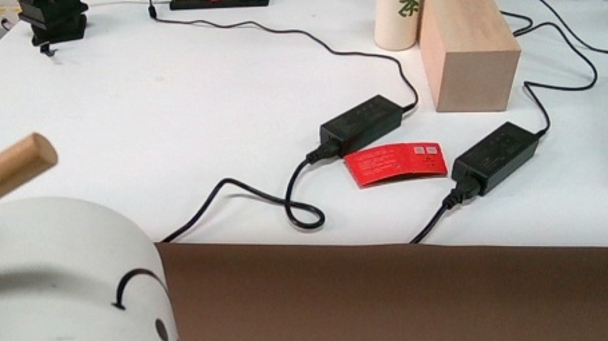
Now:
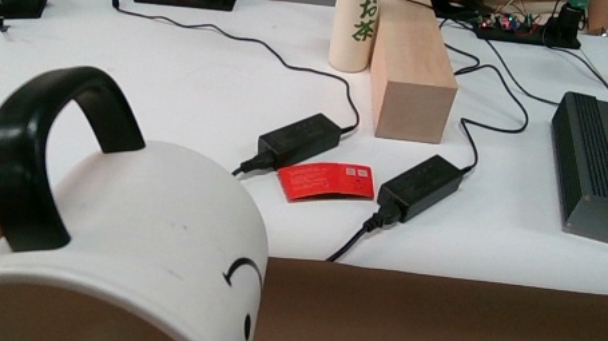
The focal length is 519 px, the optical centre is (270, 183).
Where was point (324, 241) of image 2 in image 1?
[404, 223]
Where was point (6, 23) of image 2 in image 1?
[52, 47]
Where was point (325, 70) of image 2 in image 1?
[373, 51]
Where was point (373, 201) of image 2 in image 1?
[447, 177]
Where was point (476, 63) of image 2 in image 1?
[529, 24]
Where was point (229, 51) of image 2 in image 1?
[273, 45]
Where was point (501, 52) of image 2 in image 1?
[556, 8]
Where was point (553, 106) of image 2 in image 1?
out of view
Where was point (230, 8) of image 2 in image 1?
[266, 3]
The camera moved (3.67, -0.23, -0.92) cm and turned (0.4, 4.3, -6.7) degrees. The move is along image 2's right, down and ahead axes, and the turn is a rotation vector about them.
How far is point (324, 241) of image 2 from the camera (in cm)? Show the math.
In image 1: (404, 223)
Lens distortion: small
Without the rotation = (404, 223) rotated by (-0.4, -4.3, 6.7) degrees = (358, 239)
Parallax in x = 358 - 324 = 34 px
Pixels from centre = 358 - 270 = 88 px
Depth = (focal length * move right - pixels from centre * move ahead) / parallax = (519 * 3.67 - 88 * (-0.92)) / 34 = (1904.73 - (-80.96)) / 34 = 1985.69 / 34 = 58.4 cm
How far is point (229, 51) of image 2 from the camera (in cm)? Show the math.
In image 1: (273, 45)
Lens distortion: small
Without the rotation = (273, 45) rotated by (-0.4, -4.3, 6.7) degrees = (250, 48)
Parallax in x = 250 - 229 = 21 px
Pixels from centre = 250 - 270 = -20 px
Depth = (focal length * move right - pixels from centre * move ahead) / parallax = (519 * 3.67 - (-20) * (-0.92)) / 21 = (1904.73 - 18.4) / 21 = 1886.33 / 21 = 89.8 cm
